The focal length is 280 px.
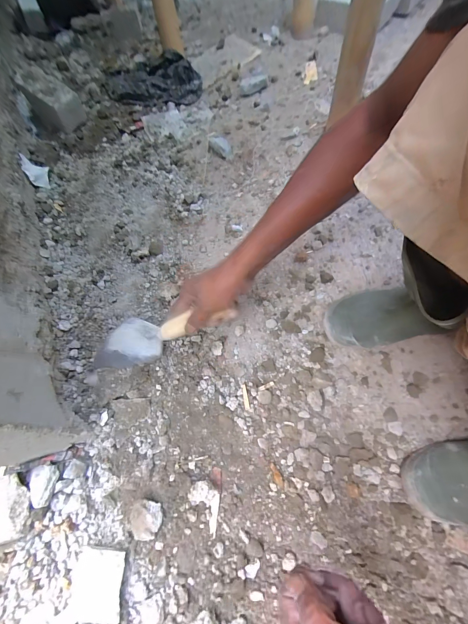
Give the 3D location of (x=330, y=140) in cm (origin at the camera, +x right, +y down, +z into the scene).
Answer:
(11.4, -20.5, 33.7)

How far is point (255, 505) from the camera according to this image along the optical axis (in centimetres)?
43.4

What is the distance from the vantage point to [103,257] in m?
0.595

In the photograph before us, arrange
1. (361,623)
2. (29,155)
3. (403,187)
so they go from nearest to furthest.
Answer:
(403,187) < (361,623) < (29,155)

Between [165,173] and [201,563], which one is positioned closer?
[201,563]

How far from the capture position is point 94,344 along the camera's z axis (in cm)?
52.1

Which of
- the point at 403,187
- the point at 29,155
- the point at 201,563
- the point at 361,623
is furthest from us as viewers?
the point at 29,155

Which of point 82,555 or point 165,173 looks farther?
point 165,173

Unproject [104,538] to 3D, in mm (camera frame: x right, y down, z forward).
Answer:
(-195, 343, 425)

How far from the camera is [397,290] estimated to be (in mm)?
509

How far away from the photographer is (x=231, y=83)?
817mm

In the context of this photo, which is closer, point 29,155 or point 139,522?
point 139,522

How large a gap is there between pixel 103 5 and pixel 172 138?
0.774m

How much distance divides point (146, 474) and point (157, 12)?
4.485 feet

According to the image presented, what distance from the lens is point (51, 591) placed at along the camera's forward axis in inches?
15.63

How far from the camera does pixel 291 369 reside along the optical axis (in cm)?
51.2

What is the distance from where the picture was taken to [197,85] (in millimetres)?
816

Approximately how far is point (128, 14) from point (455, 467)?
1.505 m

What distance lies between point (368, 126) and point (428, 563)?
57.6 cm

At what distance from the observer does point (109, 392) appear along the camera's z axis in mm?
479

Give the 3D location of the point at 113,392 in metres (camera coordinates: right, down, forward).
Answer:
(-0.206, 0.137, 0.482)

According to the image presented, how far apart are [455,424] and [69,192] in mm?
916

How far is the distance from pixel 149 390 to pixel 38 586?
29.6 cm
